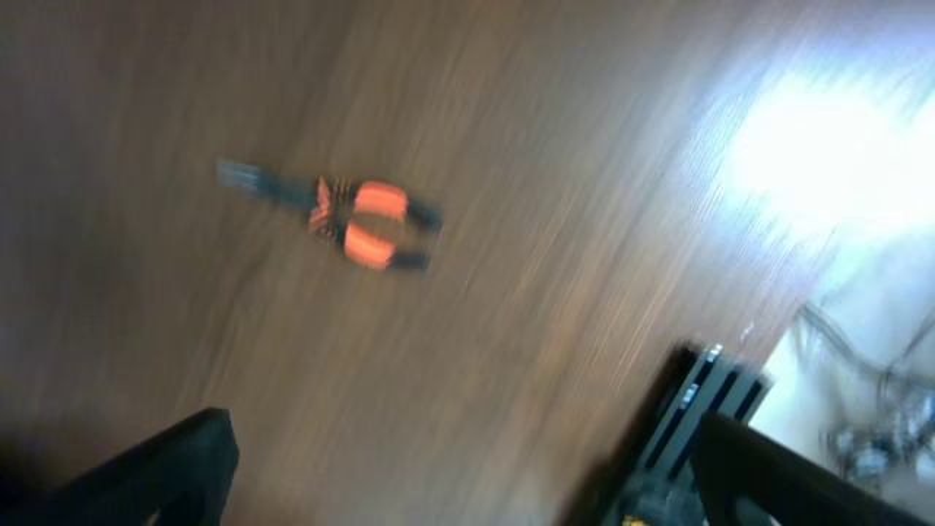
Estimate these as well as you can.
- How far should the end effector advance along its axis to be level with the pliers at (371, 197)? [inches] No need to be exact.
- 10 inches
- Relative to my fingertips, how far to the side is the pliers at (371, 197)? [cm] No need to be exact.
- 7 centimeters to the left
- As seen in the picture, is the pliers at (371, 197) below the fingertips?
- no
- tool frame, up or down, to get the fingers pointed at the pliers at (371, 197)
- down
